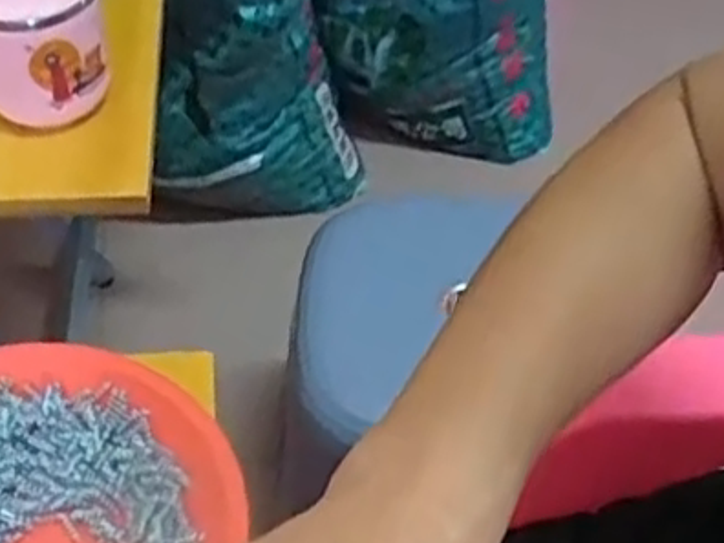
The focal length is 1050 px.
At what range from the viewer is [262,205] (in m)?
1.250

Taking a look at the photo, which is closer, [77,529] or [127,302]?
[77,529]

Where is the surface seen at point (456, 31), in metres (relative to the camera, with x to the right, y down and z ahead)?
(0.106, -0.274, 1.251)

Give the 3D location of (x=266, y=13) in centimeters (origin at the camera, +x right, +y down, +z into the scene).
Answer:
(-9.5, -25.2, 104.4)

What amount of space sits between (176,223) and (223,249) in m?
0.070

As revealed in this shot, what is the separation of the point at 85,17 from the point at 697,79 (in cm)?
35.5

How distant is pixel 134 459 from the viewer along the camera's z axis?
0.452 m

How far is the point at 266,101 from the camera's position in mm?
1171

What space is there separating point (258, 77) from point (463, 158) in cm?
33.2

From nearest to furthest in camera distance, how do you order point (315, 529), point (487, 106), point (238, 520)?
1. point (315, 529)
2. point (238, 520)
3. point (487, 106)

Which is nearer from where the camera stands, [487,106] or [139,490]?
[139,490]

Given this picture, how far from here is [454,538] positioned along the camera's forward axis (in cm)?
28.4

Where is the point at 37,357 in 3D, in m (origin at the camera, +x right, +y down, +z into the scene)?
(-0.151, 0.040, 0.478)

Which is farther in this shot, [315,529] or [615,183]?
[615,183]

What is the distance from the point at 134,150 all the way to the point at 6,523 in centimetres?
25.3

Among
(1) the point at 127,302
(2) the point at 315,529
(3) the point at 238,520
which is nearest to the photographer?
(2) the point at 315,529

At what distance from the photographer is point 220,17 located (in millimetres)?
1081

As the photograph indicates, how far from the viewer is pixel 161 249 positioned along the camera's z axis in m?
1.246

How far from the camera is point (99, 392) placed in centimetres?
47.1

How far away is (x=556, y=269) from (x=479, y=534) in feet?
0.369

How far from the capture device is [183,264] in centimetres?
126.2

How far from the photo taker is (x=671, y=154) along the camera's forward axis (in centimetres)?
38.2

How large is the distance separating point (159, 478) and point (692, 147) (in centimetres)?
24.8
